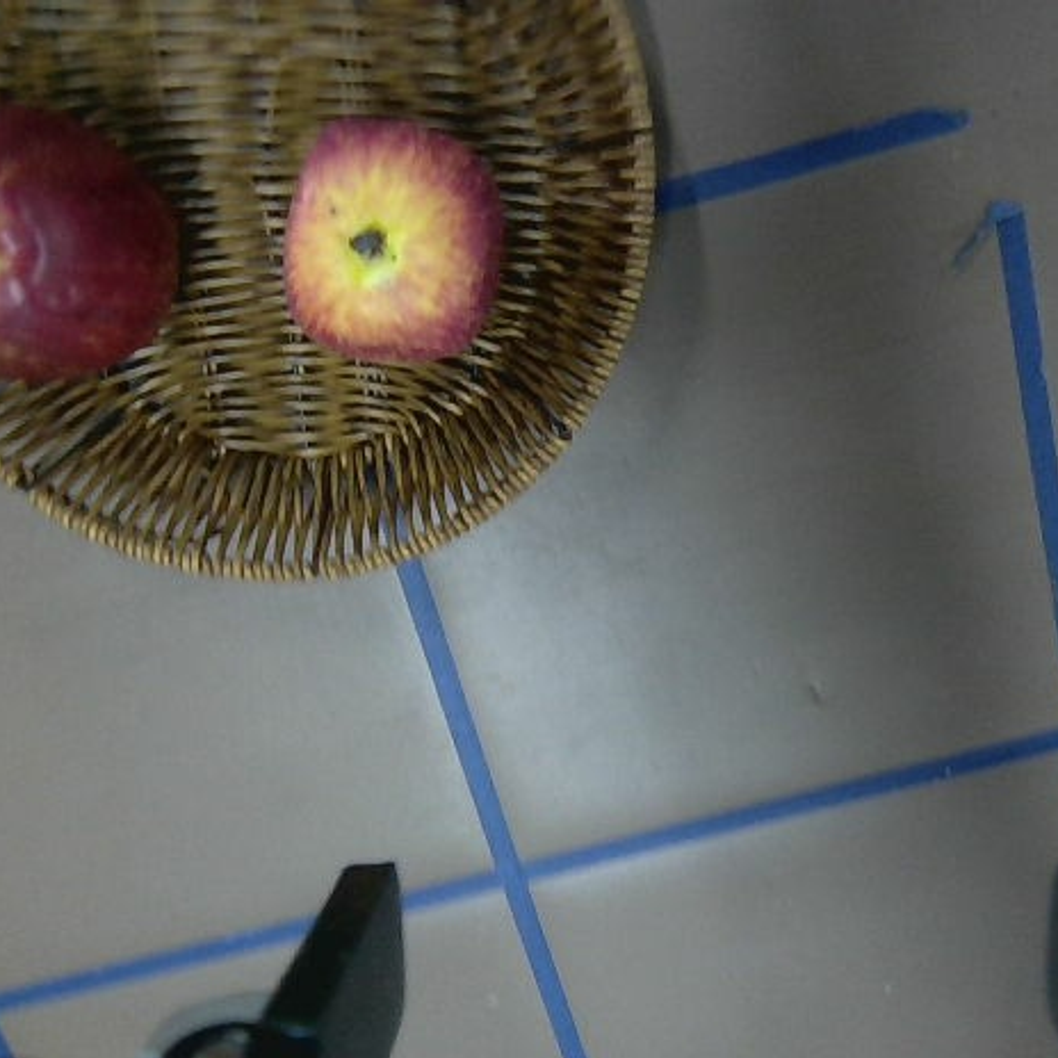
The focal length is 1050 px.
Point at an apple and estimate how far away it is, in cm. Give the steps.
Location: (28, 240)
Edge pixels: (28, 108), (28, 379)
Span in the image = 379 - 108 = 271 px
Actual span: about 7.5 cm
Distance = focal length * actual span / span in the image = 1050 * 7.5 / 271 = 29.1 cm
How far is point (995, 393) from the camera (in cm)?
38.1
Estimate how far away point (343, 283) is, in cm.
29.4
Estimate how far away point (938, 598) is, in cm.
40.3
